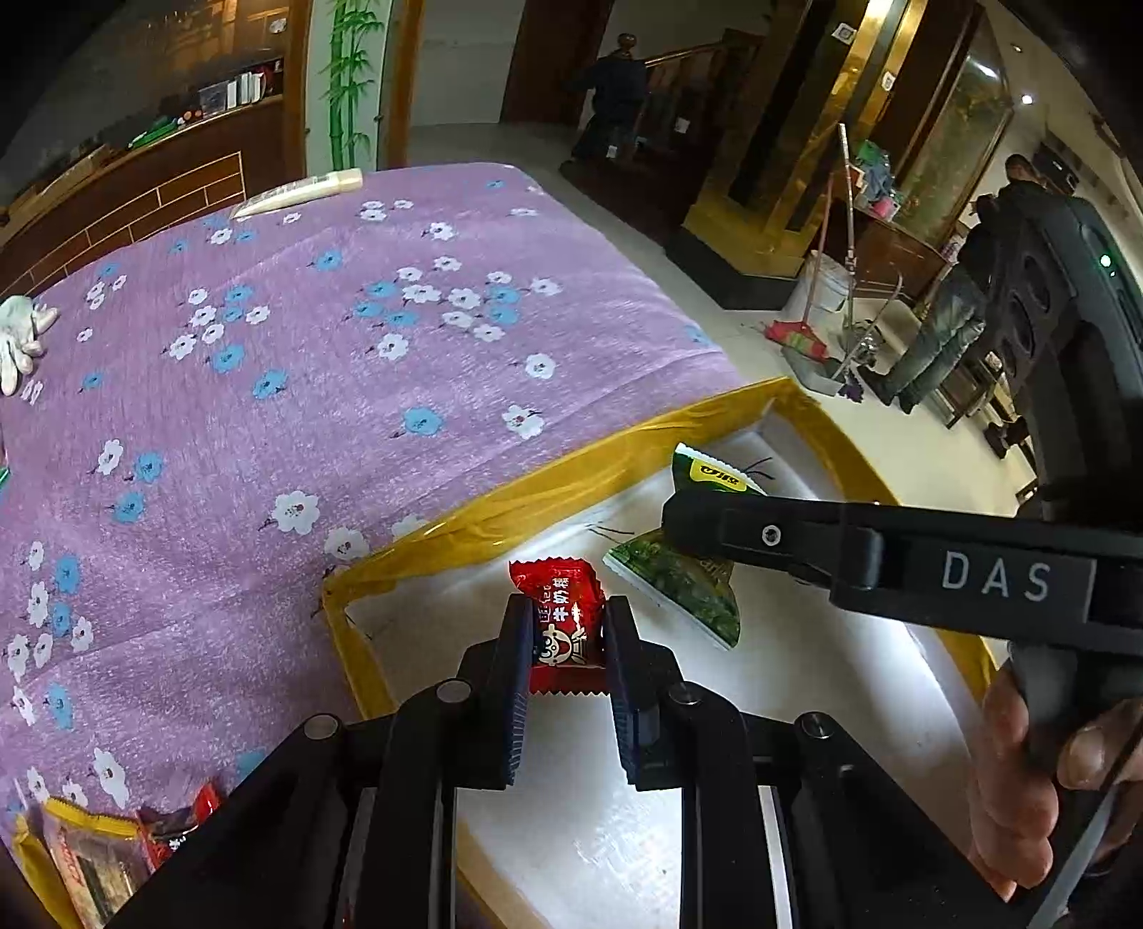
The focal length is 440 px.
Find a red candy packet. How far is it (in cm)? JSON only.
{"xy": [565, 588], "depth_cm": 11.8}
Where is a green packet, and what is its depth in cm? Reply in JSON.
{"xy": [692, 585], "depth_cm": 13.3}
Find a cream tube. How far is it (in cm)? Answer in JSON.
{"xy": [339, 182], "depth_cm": 31.8}
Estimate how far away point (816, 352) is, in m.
1.726
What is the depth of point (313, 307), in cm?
23.6
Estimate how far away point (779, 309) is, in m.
1.953
